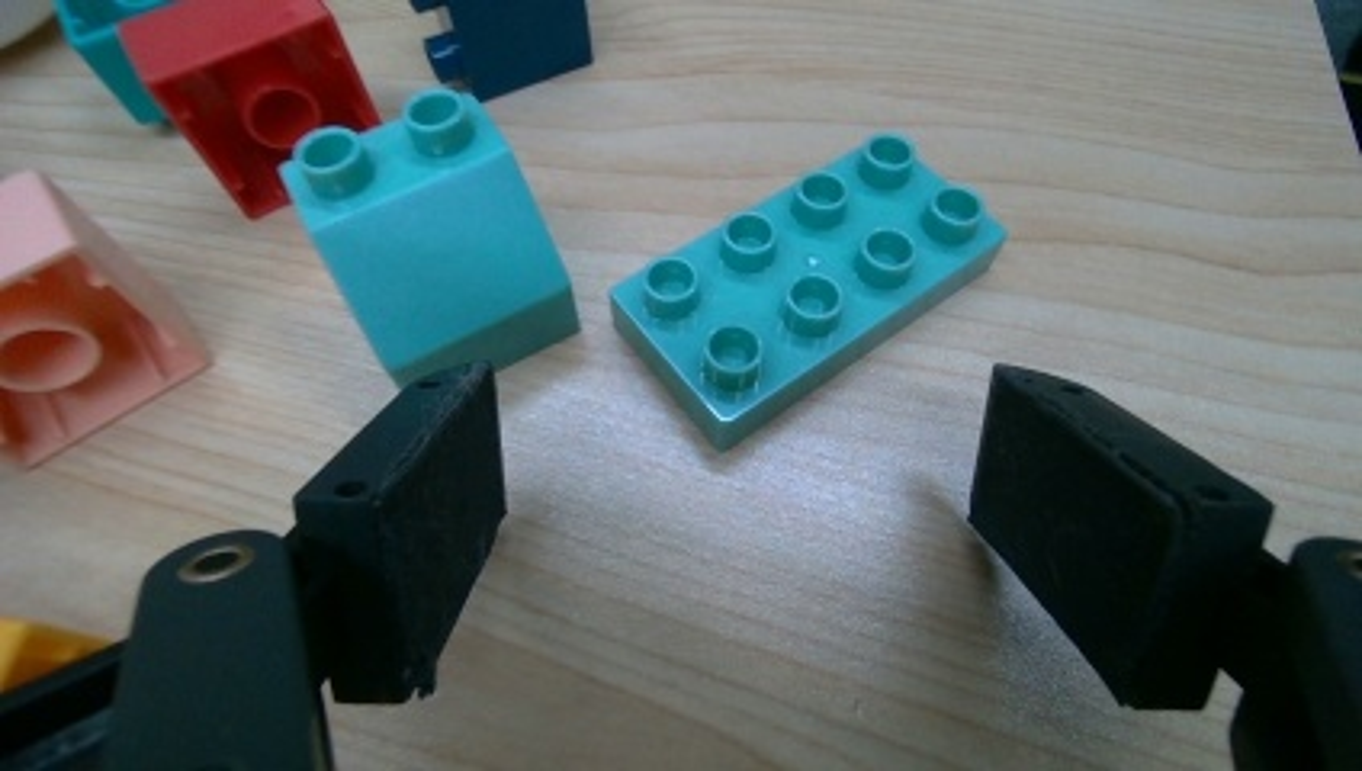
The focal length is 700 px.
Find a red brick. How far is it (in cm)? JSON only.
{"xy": [242, 88], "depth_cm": 12.1}
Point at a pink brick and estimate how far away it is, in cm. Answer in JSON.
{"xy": [65, 322], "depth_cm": 10.0}
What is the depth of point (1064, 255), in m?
0.13
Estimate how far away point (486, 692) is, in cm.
9.4
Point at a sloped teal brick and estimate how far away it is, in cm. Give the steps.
Pixel: (428, 242)
Opposite edges: (379, 129), (488, 361)
Size in pixels = √((488 - 379)² + (361 - 129)²) = 256 px
True size ≈ 3.9 cm
Distance = focal length × true size / size in pixels = 700 × 3.9 / 256 = 10.7 cm
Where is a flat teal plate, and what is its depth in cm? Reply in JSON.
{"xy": [811, 281], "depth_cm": 11.0}
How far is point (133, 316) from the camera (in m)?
0.11
